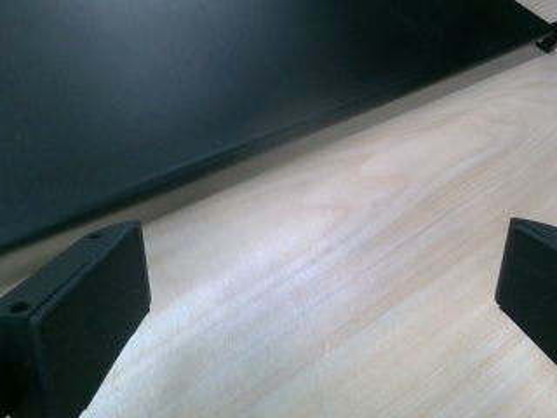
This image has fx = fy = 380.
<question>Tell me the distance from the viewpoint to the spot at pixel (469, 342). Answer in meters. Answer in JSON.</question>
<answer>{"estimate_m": 0.151}</answer>
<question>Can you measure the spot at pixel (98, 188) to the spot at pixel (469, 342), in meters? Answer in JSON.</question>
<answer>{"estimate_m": 0.162}</answer>
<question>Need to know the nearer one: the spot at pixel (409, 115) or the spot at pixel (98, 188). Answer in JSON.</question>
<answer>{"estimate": "spot at pixel (98, 188)"}</answer>
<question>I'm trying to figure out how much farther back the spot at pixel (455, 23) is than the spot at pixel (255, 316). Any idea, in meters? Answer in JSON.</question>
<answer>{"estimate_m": 0.118}</answer>
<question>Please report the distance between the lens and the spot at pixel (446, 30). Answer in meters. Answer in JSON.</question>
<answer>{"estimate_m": 0.258}</answer>
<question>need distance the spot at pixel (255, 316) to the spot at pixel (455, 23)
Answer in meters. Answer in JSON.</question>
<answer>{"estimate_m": 0.248}</answer>
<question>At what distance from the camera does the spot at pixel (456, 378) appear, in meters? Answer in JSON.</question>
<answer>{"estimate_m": 0.142}</answer>
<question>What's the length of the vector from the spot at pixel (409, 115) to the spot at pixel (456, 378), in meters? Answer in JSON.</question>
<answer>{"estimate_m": 0.143}</answer>
